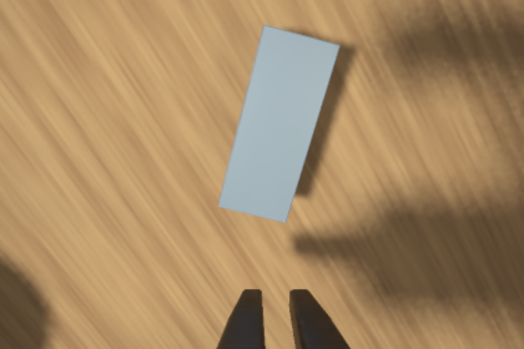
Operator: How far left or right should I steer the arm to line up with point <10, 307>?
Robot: Left by 126 mm
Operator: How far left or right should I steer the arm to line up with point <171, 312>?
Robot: Left by 47 mm
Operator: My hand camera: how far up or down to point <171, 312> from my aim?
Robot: Down by 39 mm
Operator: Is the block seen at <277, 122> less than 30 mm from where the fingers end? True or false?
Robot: False
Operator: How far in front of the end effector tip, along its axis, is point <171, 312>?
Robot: ~50 mm
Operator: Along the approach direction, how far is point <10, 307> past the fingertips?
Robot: ~50 mm
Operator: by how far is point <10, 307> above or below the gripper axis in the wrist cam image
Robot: Down by 37 mm
